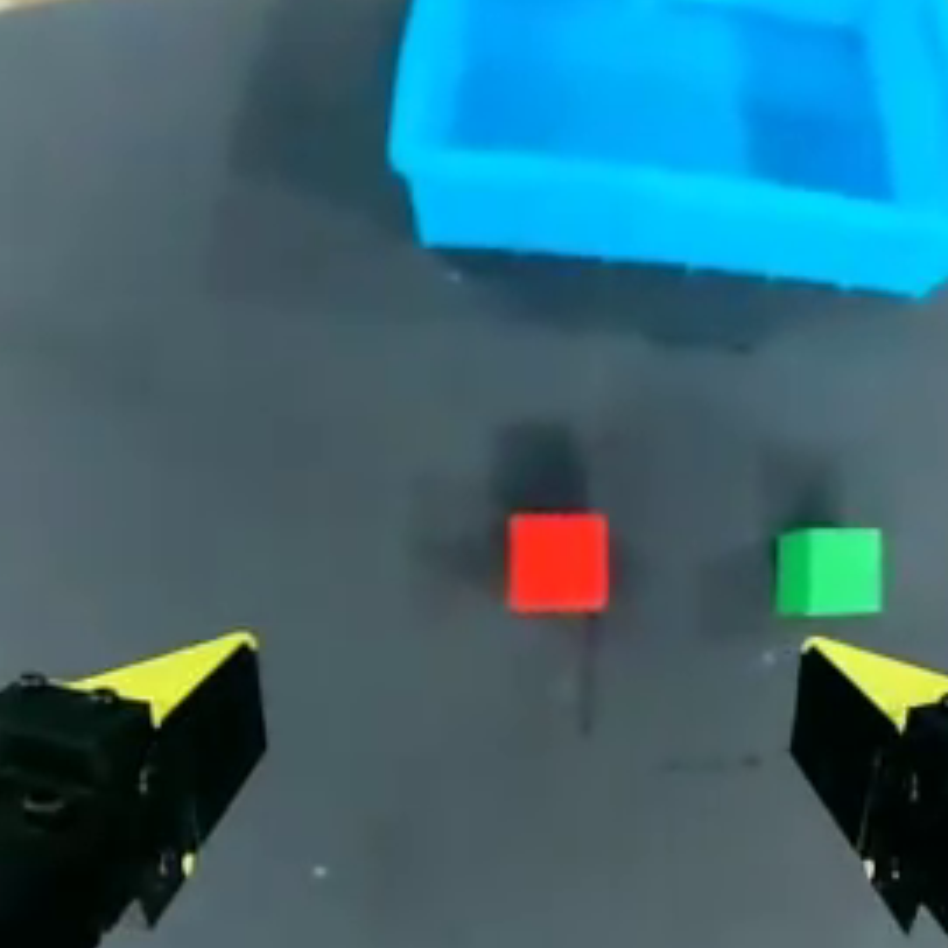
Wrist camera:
the red cube near <557, 557> width across:
3.3cm
point-to-point distance the blue plastic box near <673, 239>–the green cube near <830, 564>:
13.1cm
line length the red cube near <557, 557> to the worktop near <82, 400>:
19.7cm
